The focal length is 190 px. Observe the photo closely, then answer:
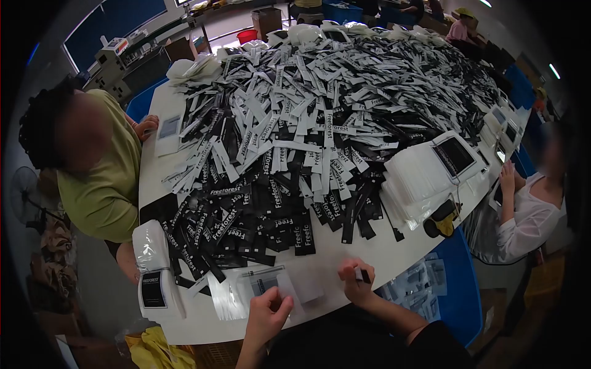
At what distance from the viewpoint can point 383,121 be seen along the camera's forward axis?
17.94 inches

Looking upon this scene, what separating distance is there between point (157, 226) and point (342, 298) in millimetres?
494

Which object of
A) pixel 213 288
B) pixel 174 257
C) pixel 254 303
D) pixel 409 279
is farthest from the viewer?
pixel 409 279

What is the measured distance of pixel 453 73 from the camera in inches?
27.79

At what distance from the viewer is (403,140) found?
424 millimetres

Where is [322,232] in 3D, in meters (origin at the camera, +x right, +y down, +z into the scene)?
(0.068, 0.112, 0.419)

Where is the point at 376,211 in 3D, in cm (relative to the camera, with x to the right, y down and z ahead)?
(20.2, 6.6, 41.7)

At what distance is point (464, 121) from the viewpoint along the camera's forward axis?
0.537 metres

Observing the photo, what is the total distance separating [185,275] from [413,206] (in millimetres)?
534

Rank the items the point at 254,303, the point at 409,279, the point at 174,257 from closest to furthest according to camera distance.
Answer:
the point at 254,303, the point at 174,257, the point at 409,279

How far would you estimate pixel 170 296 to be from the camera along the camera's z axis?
0.320m

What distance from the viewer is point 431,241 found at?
38.3cm

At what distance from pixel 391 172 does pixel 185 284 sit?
530 millimetres

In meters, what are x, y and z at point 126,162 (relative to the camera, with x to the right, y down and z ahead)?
(-0.550, -0.071, 0.442)

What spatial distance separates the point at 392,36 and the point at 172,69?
1408 millimetres

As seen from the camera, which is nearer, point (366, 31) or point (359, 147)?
point (359, 147)

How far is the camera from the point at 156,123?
0.590m

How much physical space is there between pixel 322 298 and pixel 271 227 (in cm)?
19.3

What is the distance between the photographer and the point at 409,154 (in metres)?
0.287

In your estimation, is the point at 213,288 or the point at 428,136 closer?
the point at 213,288

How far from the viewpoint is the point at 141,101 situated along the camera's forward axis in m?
1.199

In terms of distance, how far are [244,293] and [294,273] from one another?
0.123 meters

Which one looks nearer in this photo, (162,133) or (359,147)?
(359,147)
